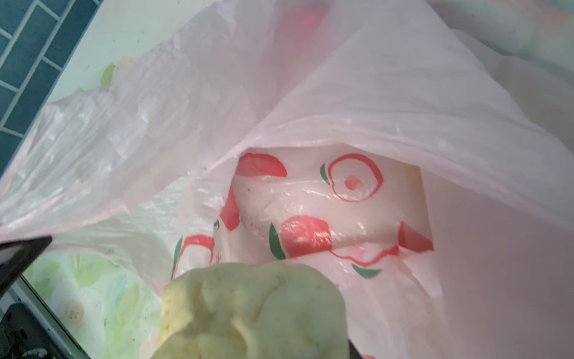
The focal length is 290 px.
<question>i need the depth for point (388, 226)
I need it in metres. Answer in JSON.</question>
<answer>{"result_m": 0.281}</answer>
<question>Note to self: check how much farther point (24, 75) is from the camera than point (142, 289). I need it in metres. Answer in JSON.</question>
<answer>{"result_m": 0.104}</answer>
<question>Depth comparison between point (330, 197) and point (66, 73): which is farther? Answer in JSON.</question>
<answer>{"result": "point (66, 73)"}</answer>
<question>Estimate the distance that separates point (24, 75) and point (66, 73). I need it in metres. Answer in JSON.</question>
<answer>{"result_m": 0.077}</answer>
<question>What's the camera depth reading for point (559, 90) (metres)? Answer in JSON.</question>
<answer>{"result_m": 0.283}</answer>
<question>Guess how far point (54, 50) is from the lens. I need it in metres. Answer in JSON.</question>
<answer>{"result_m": 0.444}</answer>
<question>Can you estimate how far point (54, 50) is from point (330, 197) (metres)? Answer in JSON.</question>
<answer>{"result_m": 0.503}</answer>
